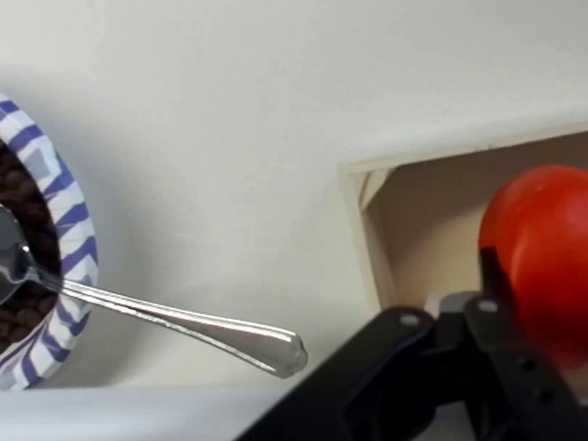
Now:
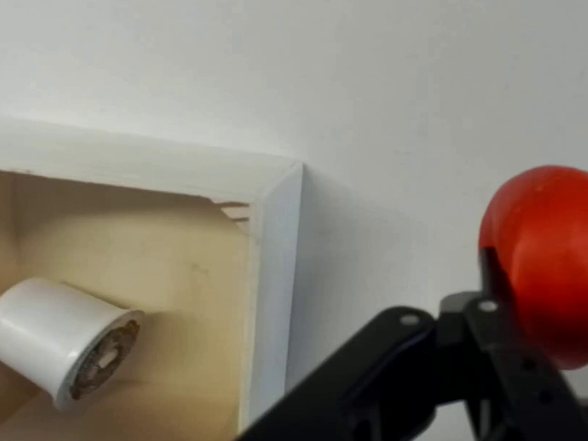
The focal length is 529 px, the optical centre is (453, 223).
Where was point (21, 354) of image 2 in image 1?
hidden
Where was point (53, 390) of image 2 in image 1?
hidden
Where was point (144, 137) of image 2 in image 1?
[494, 124]
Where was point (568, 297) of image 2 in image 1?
moved
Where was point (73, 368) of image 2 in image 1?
hidden
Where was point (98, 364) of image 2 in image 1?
hidden
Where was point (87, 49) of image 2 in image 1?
[427, 56]
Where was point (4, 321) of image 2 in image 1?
hidden
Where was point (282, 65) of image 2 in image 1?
out of view
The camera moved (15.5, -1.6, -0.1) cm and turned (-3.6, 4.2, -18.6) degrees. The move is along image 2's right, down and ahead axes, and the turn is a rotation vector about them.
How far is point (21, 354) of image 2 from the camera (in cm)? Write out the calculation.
Same point in image 1: hidden, so can't triangulate
Estimated depth ≈ 22.2 cm
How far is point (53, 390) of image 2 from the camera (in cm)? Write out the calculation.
Same point in image 1: hidden, so can't triangulate
Estimated depth ≈ 22.0 cm
